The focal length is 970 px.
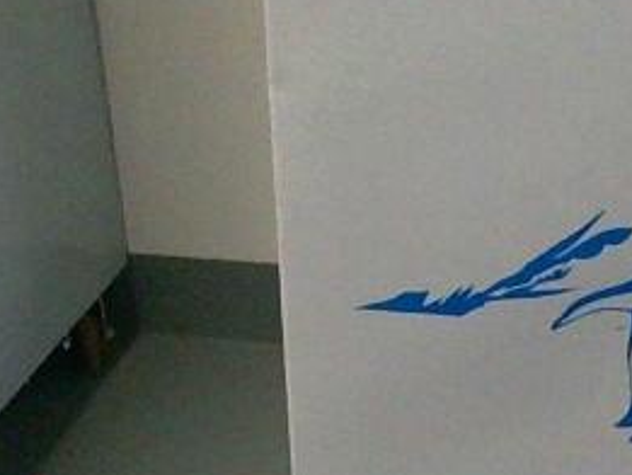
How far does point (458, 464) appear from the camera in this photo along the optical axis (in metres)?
0.44

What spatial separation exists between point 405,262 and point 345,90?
0.07 meters

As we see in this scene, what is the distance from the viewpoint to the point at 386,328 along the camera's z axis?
1.383ft

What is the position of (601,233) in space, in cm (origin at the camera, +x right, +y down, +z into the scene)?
(11.2, -0.1, 37.4)

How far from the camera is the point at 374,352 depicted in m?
0.43

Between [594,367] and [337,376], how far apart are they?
0.379ft

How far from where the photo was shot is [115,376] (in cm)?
105.8

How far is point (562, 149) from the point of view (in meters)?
0.36

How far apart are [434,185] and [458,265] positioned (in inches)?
1.43

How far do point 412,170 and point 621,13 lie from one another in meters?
0.10

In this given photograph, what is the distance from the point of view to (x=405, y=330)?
41.9cm

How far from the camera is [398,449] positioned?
17.53 inches

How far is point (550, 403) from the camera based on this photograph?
41.2 centimetres

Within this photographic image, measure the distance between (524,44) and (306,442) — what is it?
21.2 cm

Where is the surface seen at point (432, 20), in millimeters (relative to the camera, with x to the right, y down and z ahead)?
(43, -77, 361)

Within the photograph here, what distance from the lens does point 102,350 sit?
1114mm

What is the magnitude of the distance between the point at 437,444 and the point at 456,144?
0.14 meters

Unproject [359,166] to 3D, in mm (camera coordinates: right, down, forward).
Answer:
(18, -28, 393)
